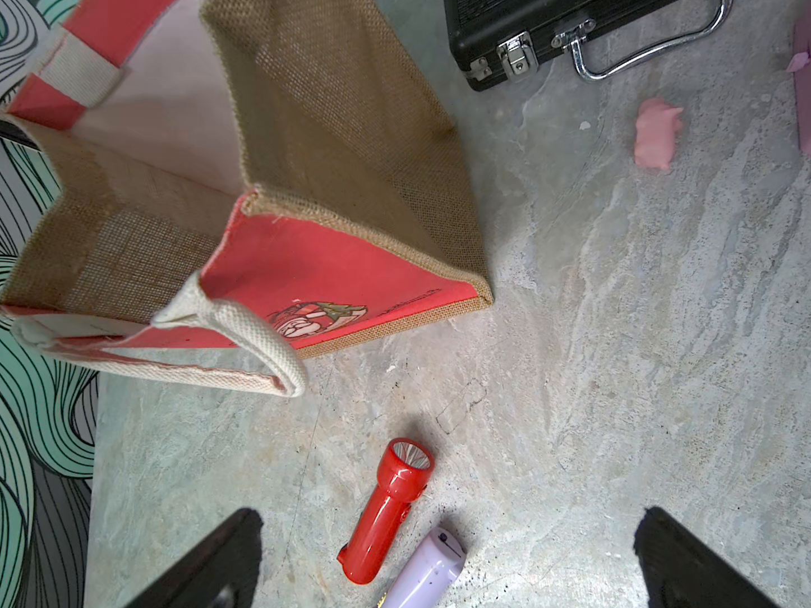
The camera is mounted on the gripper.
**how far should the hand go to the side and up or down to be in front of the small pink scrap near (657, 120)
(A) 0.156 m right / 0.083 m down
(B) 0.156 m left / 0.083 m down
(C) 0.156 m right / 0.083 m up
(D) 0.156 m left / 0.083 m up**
(C) 0.156 m right / 0.083 m up

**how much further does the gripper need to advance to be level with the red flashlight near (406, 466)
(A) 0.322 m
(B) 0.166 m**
(B) 0.166 m

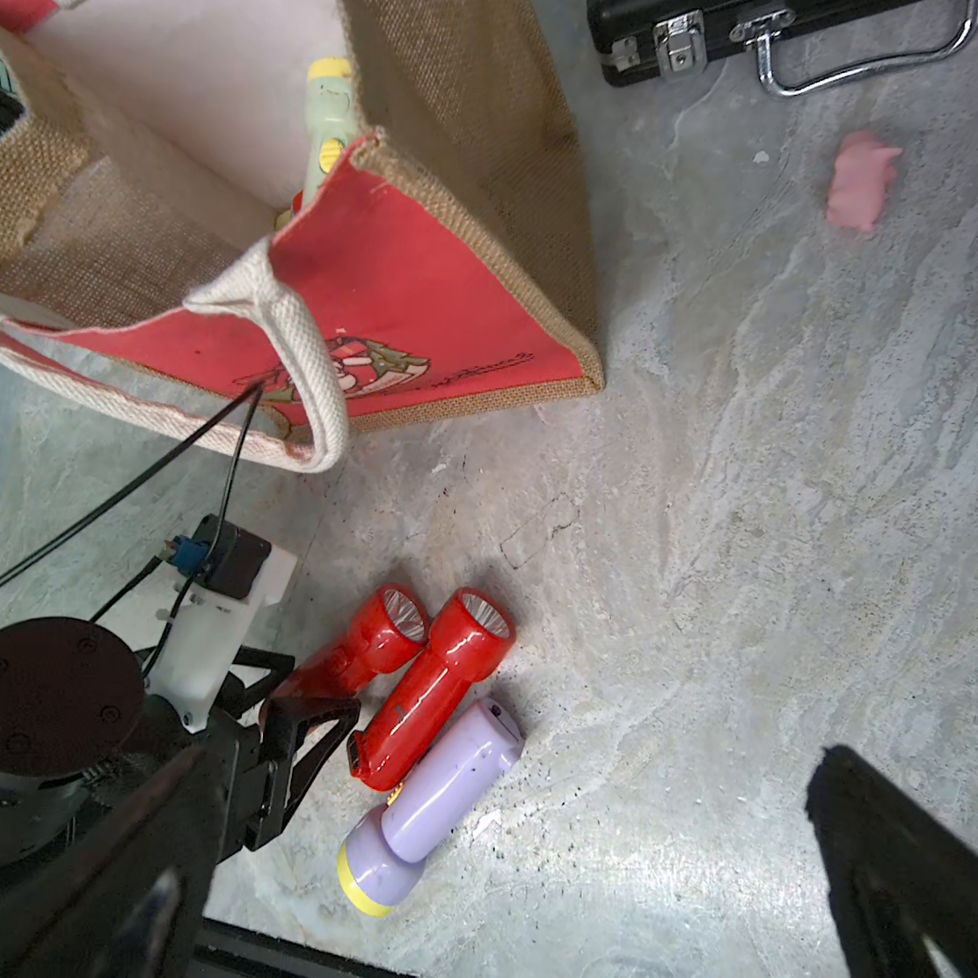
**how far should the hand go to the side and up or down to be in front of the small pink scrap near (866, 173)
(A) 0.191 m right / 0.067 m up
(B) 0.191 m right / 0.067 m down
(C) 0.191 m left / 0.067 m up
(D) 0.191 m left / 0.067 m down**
(A) 0.191 m right / 0.067 m up

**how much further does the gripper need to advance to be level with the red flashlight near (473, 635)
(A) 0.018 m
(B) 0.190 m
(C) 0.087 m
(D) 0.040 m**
(B) 0.190 m

